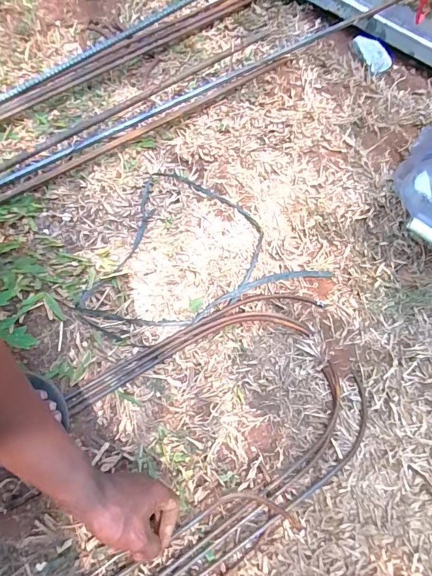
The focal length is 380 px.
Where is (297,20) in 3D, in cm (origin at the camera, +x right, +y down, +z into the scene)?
(18.2, -59.9, 84.9)

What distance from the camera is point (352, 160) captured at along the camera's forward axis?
2.400 feet

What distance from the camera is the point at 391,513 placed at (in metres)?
0.53

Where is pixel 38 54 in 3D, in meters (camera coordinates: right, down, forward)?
(-0.383, -0.504, 0.818)

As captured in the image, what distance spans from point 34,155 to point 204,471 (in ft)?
1.93

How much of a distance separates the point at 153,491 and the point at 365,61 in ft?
2.95

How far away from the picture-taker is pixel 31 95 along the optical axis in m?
0.72

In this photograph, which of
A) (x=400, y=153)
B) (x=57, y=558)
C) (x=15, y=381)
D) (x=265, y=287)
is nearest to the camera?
(x=15, y=381)

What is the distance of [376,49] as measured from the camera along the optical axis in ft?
2.66

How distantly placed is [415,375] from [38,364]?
60.1 centimetres

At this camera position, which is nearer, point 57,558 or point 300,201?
point 57,558

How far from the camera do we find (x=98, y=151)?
0.66m

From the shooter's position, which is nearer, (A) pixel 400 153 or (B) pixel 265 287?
(B) pixel 265 287

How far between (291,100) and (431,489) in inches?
28.56

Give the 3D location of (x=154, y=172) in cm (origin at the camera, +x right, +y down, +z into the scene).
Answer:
(-11.2, -21.2, 69.3)

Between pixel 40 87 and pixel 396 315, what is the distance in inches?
31.30

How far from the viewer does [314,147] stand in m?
0.73

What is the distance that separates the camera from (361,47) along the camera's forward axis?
2.693ft

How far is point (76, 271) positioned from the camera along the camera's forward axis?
59.8cm

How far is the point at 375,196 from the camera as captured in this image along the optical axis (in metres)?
0.71

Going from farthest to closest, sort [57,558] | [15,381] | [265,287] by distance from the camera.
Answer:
1. [265,287]
2. [57,558]
3. [15,381]

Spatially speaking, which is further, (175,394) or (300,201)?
(300,201)

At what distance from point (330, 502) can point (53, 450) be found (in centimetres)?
39.0
